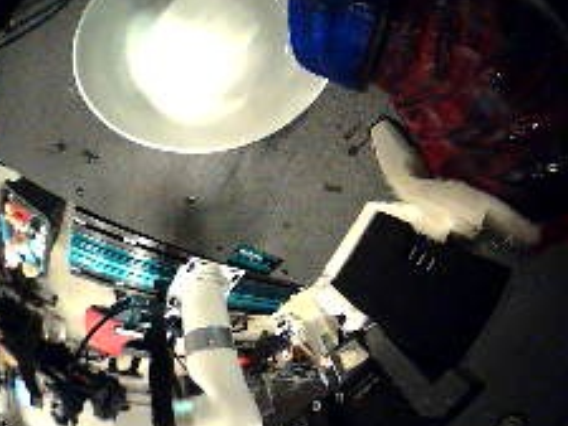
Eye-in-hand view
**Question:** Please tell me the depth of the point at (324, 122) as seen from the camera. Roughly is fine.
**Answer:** The depth is 23 centimetres.

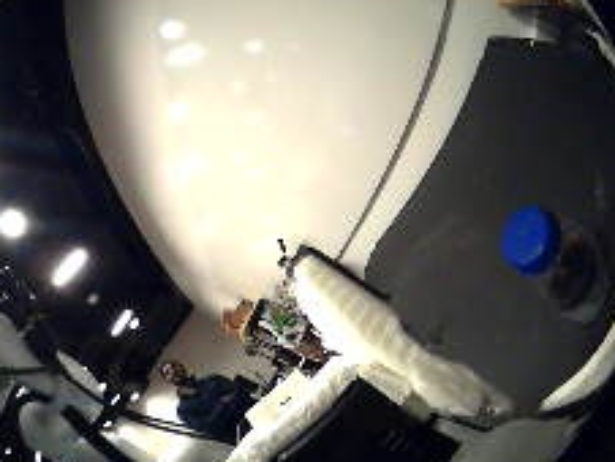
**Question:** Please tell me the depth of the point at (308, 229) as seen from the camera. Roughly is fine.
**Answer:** The depth is 137 centimetres.

